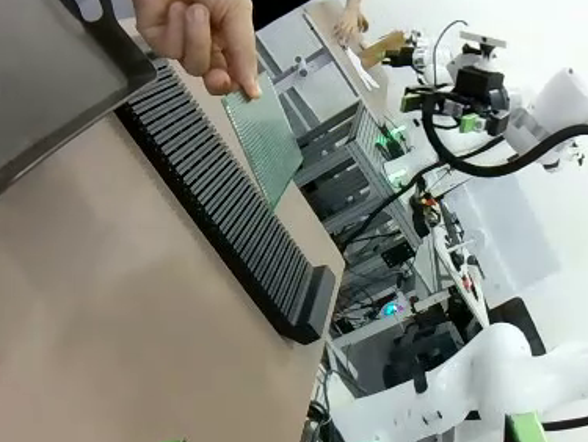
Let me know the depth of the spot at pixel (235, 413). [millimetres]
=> The camera is 608 millimetres from the spot at pixel (235, 413).
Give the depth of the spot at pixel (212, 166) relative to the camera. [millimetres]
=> 805 millimetres.
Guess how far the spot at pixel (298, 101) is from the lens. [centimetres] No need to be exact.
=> Roughly 388 centimetres from the viewpoint.
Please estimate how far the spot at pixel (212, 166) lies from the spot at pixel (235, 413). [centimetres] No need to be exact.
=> Estimated: 36 centimetres.
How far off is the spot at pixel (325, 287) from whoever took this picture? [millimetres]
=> The camera is 886 millimetres from the spot at pixel (325, 287).
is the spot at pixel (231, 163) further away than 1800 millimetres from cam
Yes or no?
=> no
